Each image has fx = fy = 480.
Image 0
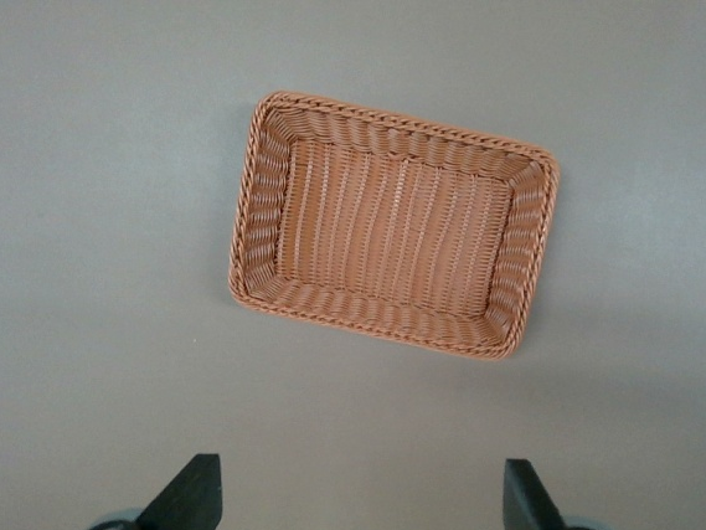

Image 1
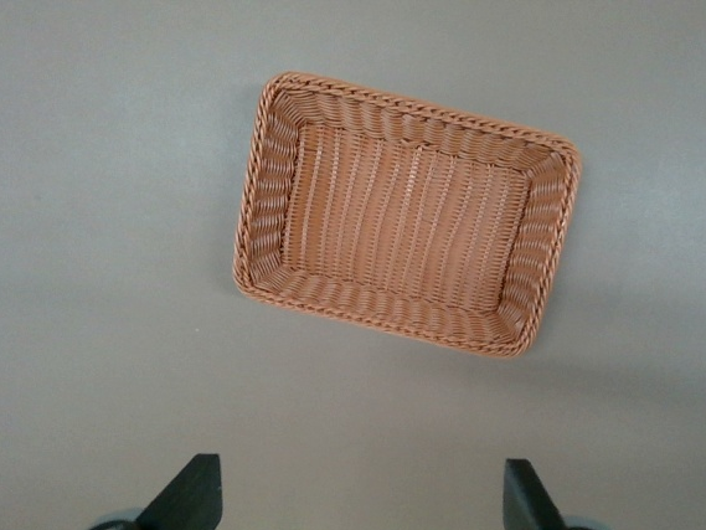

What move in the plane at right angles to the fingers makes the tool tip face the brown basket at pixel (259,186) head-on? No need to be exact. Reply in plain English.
Aiming the tool tip at the brown basket at pixel (259,186) without moving forward requires 137 millimeters to the left and 158 millimeters up.
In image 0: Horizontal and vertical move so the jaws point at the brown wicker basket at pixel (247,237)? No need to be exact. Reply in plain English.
The end effector points straight at the brown wicker basket at pixel (247,237) after shifting 157 millimeters to the left and 103 millimeters up.
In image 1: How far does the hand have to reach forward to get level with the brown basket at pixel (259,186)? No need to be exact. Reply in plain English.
The approach depth from the fingertips to the brown basket at pixel (259,186) is about 378 millimeters.
